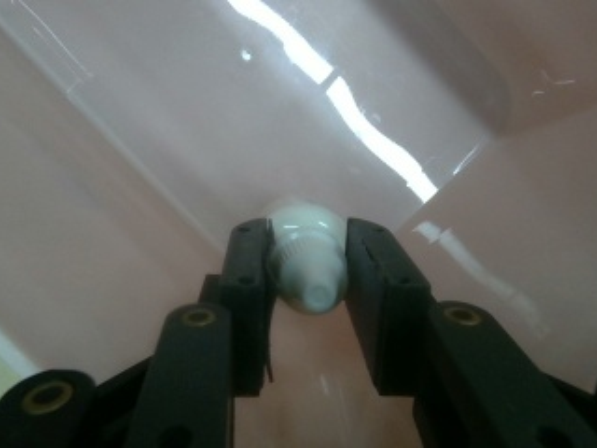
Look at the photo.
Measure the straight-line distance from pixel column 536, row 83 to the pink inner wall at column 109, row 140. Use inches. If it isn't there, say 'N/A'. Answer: 7.1 in
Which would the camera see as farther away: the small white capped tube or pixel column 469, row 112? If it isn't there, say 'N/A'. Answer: Pixel column 469, row 112
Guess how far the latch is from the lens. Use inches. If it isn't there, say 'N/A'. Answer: N/A
